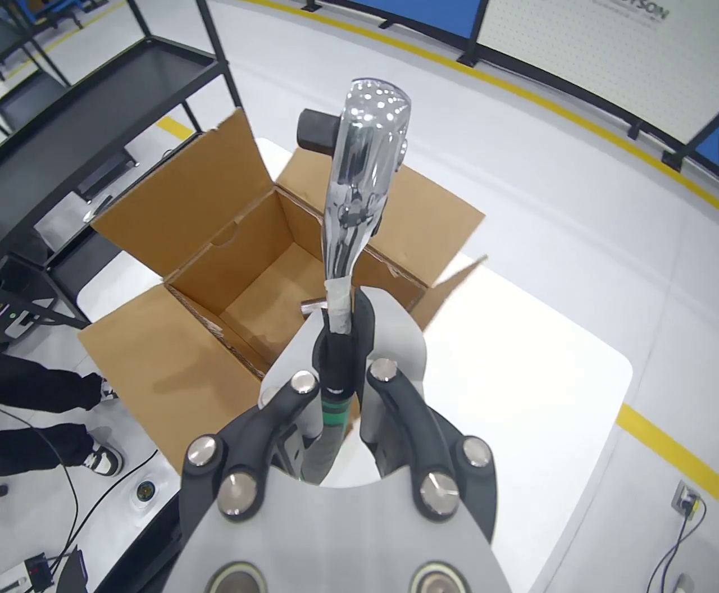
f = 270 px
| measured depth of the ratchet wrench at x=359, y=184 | 3.3 inches. |
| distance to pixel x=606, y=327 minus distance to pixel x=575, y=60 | -14.1 inches. |
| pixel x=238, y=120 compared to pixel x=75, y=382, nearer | Pixel x=238, y=120. |
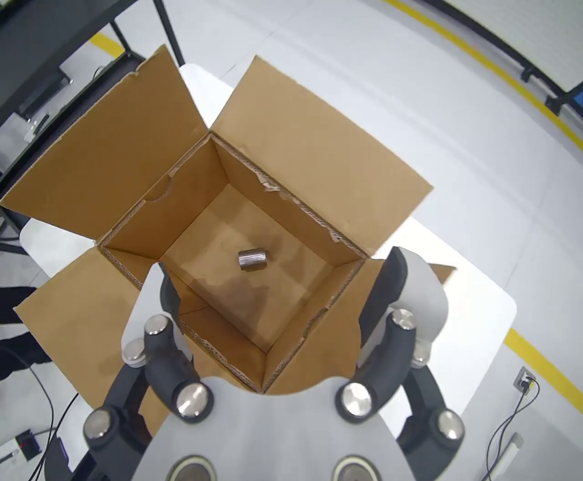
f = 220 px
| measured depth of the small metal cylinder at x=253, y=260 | 16.5 inches. |
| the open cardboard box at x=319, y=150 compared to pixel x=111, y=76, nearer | The open cardboard box at x=319, y=150. |
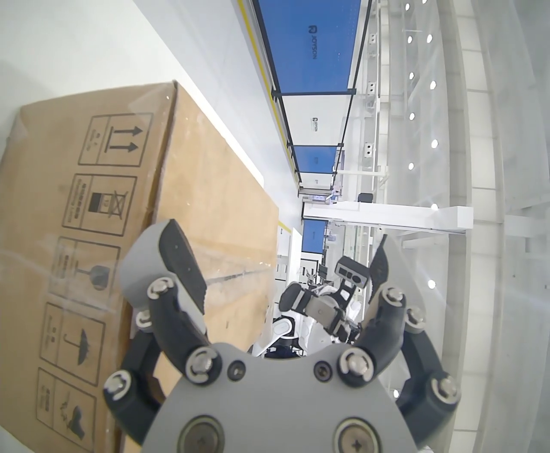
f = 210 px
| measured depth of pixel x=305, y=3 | 66.9 inches. |
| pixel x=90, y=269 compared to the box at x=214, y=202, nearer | Pixel x=90, y=269. |
